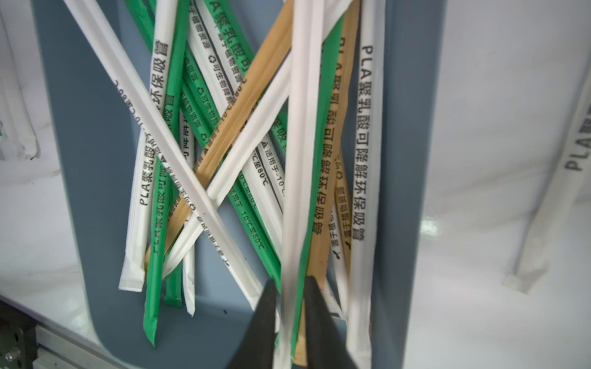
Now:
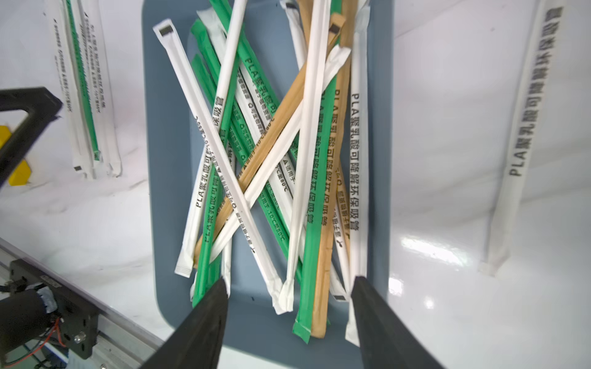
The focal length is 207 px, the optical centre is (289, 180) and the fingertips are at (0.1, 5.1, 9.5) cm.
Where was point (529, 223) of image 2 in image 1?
[577, 229]
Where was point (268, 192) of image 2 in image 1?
[241, 186]
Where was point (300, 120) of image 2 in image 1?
[288, 84]
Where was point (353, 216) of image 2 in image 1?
[358, 222]
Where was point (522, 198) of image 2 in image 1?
[576, 198]
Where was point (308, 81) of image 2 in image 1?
[298, 24]
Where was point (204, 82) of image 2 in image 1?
[137, 18]
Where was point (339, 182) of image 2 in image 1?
[339, 175]
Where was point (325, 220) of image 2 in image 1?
[320, 227]
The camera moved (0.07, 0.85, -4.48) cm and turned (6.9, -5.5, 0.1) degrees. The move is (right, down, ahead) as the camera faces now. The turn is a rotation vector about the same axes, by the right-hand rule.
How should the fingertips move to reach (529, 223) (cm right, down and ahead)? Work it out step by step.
In image 1: (577, 229)
Lens distortion: small
Without the rotation = (577, 229) rotated by (-6.9, 5.5, -0.1) degrees = (659, 266)
Shift in x = 659 − 529 = 130 px
Pixels from centre = 659 − 289 = 370 px
Depth = (focal length × move right − pixels from centre × move ahead) ÷ shift = (207 × 0.07 − 370 × (-4.48)) ÷ 130 = (14.49 − (-1657.6)) ÷ 130 = 1672.09 ÷ 130 = 12.9 cm
Right of the camera ≈ 15.0 cm
Down from the camera ≈ 2.5 cm
From the fingertips = (right, down, depth) − fingertips = (15.0, 2.5, 12.9) − (0.1, 5.1, 9.5) = (14.9, -2.6, 3.4) cm
If I closed now, would that point be between the fingertips? no
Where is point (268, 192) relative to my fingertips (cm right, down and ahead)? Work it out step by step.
In image 1: (241, 186)
Lens distortion: small
Without the rotation = (241, 186) rotated by (-6.9, 5.5, -0.1) degrees = (261, 211)
Shift in y = 211 − 192 = 19 px
Pixels from centre = 211 − 180 = 31 px
Depth = (focal length × move down − pixels from centre × move ahead) ÷ shift = (207 × 0.85 − 31 × (-4.48)) ÷ 19 = (175.95 − (-138.88)) ÷ 19 = 314.83 ÷ 19 = 16.6 cm
Right of the camera = (x − centre x) × depth ÷ focal length = (268 − 289) × 16.6 ÷ 207 = -1.7 cm
Down from the camera = (y − centre y) × depth ÷ focal length = (192 − 180) × 16.6 ÷ 207 = 1.0 cm
From the fingertips = (right, down, depth) − fingertips = (-1.7, 1.0, 16.6) − (0.1, 5.1, 9.5) = (-1.8, -4.1, 7.1) cm
If I closed now, would that point be between the fingertips? no
